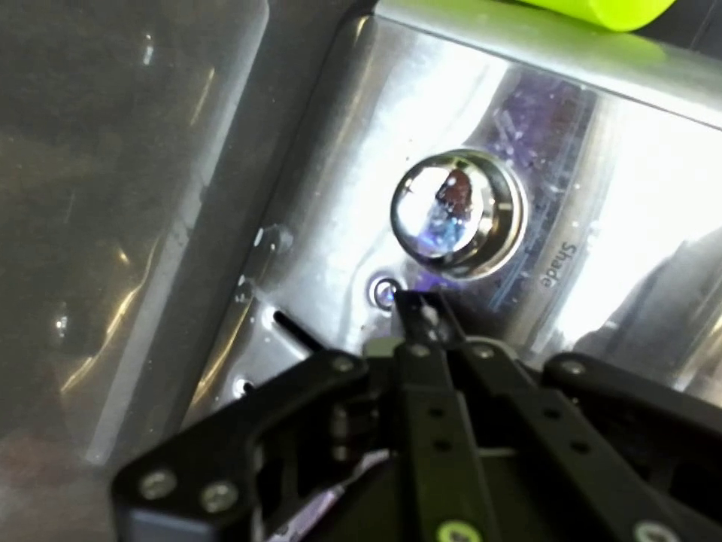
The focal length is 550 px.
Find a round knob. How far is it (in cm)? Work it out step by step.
Position in the image: (457, 200)
Opposite edges: (391, 214), (523, 214)
Span in pixels = 523 - 391 = 132 px
Physical span: about 3.8 cm
Distance = focal length * physical span / span in pixels = 550 * 3.8 / 132 = 15.8 cm
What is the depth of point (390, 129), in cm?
18.1
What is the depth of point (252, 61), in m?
0.216
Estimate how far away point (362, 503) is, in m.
0.085
